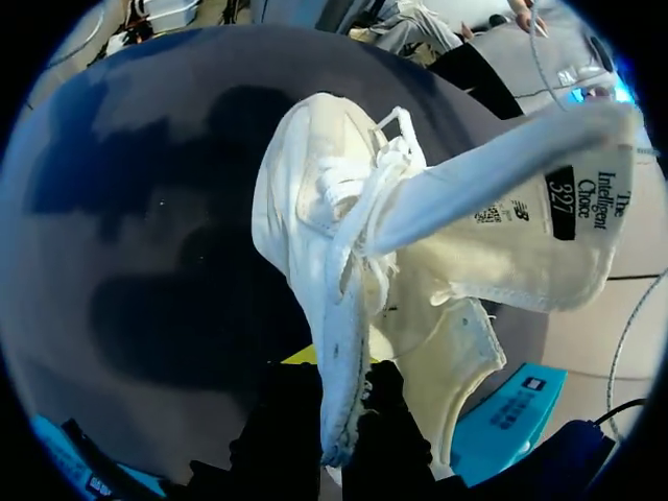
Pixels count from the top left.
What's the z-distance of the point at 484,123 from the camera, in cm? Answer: 33cm
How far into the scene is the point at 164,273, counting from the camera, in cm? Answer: 14cm
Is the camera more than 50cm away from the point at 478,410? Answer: no
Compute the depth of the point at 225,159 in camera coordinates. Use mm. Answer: 167mm
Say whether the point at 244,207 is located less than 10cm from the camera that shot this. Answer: no
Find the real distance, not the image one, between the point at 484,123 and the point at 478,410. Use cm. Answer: 58cm
